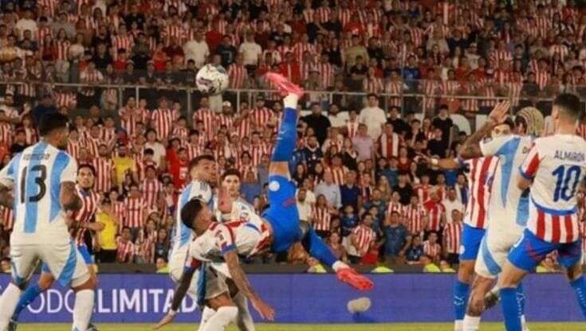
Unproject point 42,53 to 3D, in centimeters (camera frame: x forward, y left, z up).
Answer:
(2877, 465, 208)

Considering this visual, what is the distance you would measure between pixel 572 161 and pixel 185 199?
4.13 m

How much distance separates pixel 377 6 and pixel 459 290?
1802 cm

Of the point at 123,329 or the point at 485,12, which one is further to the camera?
the point at 485,12

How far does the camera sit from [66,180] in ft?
47.3

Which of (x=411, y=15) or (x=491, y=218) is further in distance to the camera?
(x=411, y=15)

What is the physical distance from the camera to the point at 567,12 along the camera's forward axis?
36.1m

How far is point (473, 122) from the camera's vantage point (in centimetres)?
2980

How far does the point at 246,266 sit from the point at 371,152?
5516 mm

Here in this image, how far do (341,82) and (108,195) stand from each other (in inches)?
223

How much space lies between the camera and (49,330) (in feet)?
65.9

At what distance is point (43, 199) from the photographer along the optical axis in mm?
14523

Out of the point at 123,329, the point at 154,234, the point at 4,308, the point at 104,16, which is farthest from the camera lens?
the point at 104,16

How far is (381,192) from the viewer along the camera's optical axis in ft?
89.7

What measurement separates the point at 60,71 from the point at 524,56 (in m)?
11.3

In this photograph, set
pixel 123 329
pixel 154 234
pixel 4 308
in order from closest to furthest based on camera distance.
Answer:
1. pixel 4 308
2. pixel 123 329
3. pixel 154 234

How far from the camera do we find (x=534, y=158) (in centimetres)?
1384

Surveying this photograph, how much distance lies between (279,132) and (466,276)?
3.03 meters

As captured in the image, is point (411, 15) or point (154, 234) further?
point (411, 15)

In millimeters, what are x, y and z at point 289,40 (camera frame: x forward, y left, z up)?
(31438, 81, 2531)

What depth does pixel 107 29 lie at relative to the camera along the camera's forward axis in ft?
98.5

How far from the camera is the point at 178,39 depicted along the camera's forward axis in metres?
30.5

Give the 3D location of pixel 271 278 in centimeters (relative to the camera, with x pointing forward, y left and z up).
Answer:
(2317, 32, -169)
